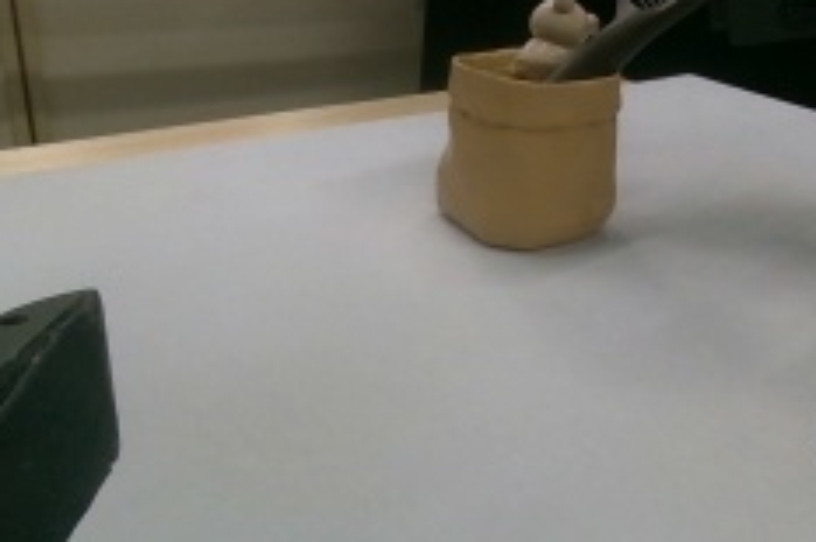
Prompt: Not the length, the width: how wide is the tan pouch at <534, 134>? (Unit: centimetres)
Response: 7.4 cm

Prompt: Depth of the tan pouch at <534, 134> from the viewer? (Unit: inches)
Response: 12.5 in

